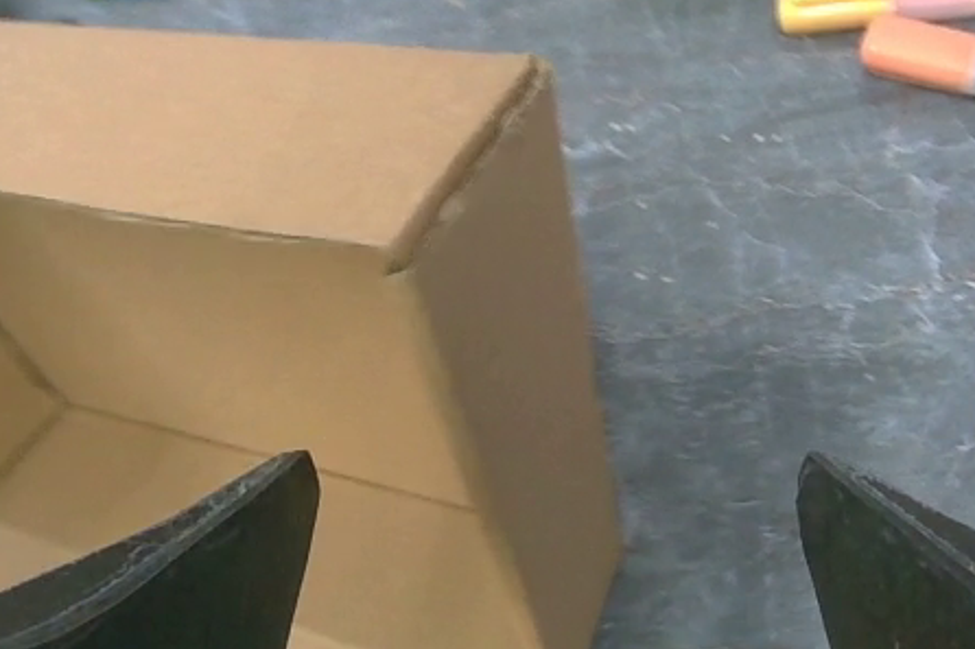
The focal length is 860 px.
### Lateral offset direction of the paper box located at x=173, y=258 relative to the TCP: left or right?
left

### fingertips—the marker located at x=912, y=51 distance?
0.265 meters

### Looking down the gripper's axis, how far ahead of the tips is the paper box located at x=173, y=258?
0.107 meters

